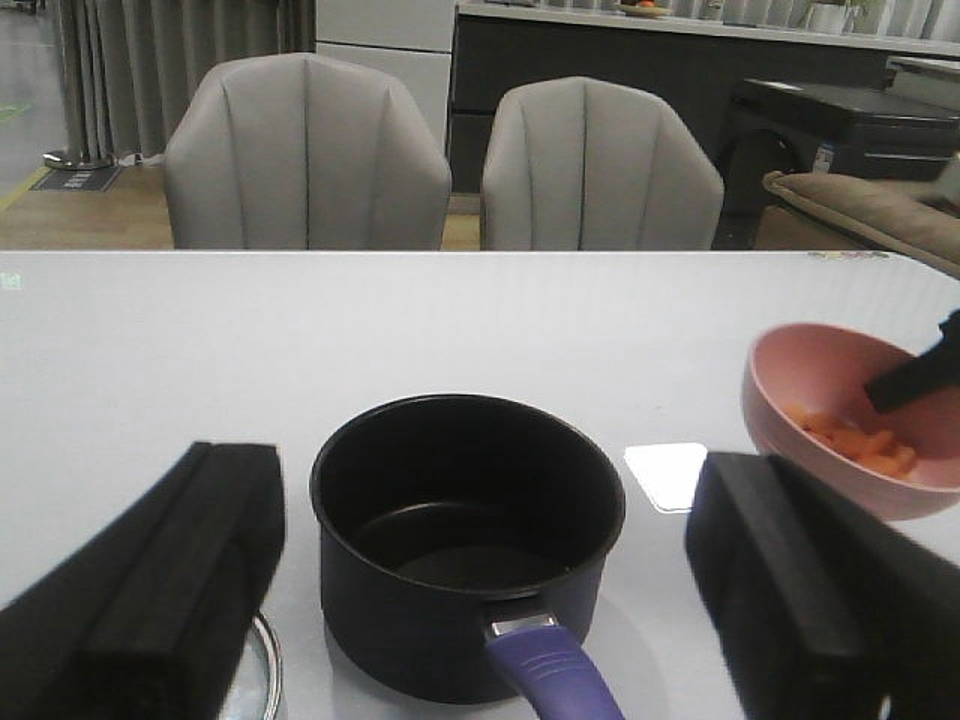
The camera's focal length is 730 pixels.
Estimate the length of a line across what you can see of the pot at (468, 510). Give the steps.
True span ≈ 14.4 cm
Edges: (321, 555), (604, 557)
Span in the image = √((604 − 321)² + (557 − 555)²) = 283 px
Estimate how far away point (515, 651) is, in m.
0.308
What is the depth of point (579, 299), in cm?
85.1
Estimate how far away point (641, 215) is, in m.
1.425
